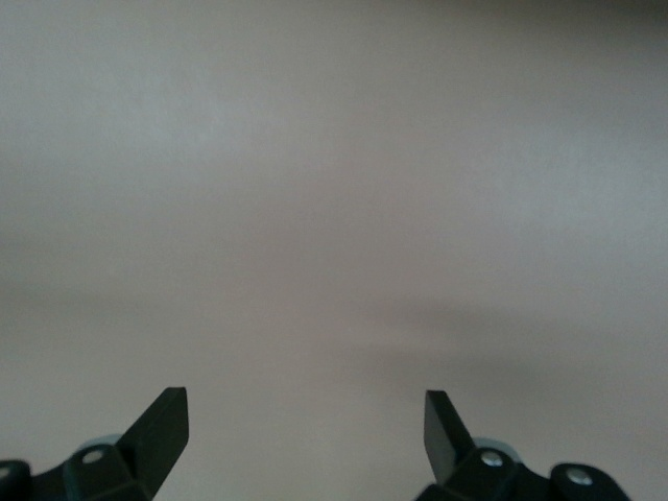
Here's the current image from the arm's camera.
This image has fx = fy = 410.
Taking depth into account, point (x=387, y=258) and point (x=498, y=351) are 204 millimeters apart.
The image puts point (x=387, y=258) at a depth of 540 millimeters.
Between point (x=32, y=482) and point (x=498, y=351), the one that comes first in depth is point (x=32, y=482).
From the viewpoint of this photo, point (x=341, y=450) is 573 millimeters away.
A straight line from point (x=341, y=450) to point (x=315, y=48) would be 543 millimeters long.
